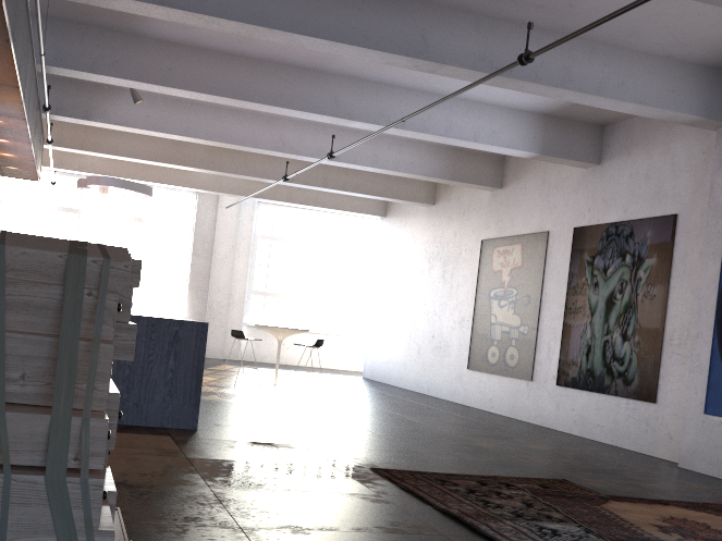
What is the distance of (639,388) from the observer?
35.7 ft

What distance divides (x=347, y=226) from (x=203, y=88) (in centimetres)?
1277

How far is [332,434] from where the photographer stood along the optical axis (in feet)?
30.4

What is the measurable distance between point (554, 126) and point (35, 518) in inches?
399

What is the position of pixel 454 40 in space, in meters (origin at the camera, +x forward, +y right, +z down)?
(8.75, 0.83, -2.04)

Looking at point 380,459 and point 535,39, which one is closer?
point 380,459

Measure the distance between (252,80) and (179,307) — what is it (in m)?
11.6

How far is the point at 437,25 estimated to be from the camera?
8.70 metres

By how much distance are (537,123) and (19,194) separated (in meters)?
13.1

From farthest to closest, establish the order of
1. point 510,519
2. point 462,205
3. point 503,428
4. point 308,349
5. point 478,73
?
point 308,349 → point 462,205 → point 503,428 → point 478,73 → point 510,519

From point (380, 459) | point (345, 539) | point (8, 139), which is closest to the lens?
point (345, 539)

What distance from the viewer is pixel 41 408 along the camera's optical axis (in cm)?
338

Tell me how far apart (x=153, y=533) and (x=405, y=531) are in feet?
4.52

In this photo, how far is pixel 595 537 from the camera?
5.34m

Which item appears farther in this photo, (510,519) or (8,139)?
(8,139)

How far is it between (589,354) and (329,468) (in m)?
5.88

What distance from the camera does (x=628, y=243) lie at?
1153 centimetres

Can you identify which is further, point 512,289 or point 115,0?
point 512,289

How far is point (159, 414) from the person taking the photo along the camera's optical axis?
333 inches

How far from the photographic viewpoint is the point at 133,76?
10755 mm

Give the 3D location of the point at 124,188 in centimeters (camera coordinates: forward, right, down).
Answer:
(1383, -334, -114)

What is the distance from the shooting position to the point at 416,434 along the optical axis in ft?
33.1

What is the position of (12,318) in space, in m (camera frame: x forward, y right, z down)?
(3.43, -1.23, 0.17)
